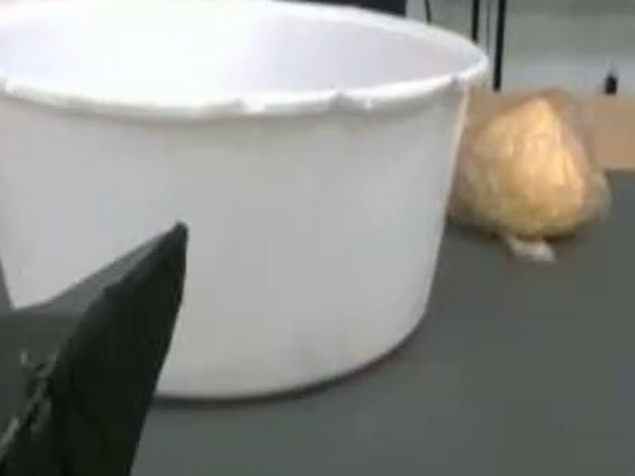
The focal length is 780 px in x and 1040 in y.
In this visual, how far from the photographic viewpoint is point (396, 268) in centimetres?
33.3

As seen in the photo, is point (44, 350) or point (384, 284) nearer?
point (44, 350)

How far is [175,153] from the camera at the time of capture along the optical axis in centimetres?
27.6

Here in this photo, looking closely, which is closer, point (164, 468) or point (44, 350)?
point (44, 350)

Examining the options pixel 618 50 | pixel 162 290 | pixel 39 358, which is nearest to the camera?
pixel 39 358

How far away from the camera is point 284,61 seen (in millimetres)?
465

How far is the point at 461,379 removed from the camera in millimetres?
333

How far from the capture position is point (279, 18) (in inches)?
18.40

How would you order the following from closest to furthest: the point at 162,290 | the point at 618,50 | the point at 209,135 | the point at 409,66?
the point at 162,290
the point at 209,135
the point at 409,66
the point at 618,50

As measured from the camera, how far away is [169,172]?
280 millimetres

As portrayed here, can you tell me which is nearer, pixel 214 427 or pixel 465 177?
pixel 214 427

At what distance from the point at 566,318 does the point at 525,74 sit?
9.158 feet

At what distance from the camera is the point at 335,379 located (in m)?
0.334

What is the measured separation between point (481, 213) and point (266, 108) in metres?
0.222

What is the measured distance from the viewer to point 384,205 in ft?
1.034

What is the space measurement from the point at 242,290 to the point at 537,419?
4.91 inches

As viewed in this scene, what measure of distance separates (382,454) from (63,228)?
13.3 centimetres

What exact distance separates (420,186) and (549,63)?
9.565 feet

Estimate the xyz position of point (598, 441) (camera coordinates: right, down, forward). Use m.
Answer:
(0.112, 0.061, 0.295)

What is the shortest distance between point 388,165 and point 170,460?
0.117 metres

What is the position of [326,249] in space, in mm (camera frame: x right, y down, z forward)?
(4, 3, 309)

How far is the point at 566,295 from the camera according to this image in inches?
15.81

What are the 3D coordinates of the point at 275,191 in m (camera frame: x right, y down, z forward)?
(-0.014, -0.013, 0.289)
